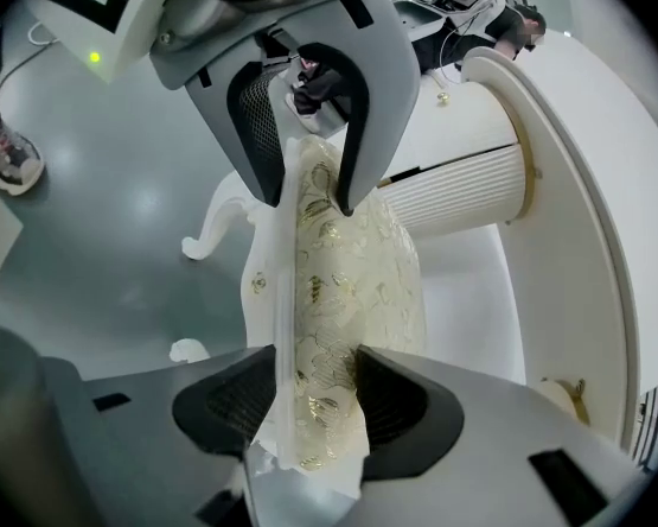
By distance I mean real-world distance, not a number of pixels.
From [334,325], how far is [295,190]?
82mm

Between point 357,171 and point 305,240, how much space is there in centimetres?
4.6

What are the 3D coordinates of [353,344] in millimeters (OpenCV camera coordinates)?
(14, 44, 92)

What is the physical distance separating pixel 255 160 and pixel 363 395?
13.9cm

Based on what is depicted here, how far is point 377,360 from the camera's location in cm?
7.2

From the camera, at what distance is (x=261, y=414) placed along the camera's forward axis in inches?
2.77

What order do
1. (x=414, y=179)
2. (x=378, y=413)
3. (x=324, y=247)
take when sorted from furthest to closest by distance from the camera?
1. (x=414, y=179)
2. (x=324, y=247)
3. (x=378, y=413)

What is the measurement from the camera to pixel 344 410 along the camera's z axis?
3.19 inches

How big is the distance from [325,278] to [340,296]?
13 mm

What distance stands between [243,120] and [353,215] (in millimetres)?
82

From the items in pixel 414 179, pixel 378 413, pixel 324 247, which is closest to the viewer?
pixel 378 413

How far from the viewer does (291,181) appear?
0.11 meters

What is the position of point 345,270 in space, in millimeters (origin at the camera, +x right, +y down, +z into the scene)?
(9, 4, 99)

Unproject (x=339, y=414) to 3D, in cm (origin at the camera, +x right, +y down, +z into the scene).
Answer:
(0.7, 8.2, 7.9)

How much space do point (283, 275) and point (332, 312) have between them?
0.108 ft

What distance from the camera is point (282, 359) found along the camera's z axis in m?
0.09

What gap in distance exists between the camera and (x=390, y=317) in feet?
0.39

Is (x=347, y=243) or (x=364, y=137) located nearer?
(x=364, y=137)

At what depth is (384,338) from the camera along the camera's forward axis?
11.1cm

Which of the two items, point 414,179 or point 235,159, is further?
point 414,179

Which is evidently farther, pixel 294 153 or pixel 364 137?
pixel 294 153

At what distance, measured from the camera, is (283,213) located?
0.10m

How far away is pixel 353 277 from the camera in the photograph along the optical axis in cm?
10.1
